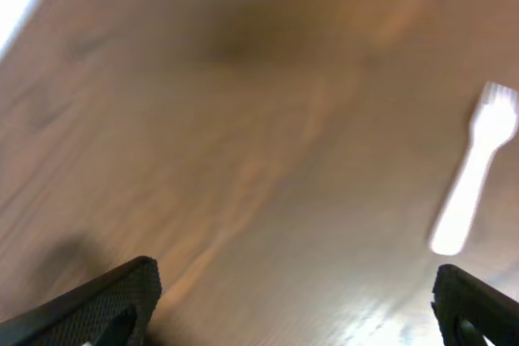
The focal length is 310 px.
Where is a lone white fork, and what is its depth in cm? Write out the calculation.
Position in the image: (475, 178)
Edge pixels: (447, 255), (507, 87)
Size in the image = √((507 − 447)² + (255 − 87)²) = 178 px
Actual size ≈ 15.8 cm
Depth = focal length × actual size / size in the image = 310 × 15.8 / 178 = 27.5 cm
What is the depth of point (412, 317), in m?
0.288
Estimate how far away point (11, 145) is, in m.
0.357
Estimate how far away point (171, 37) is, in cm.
32.2
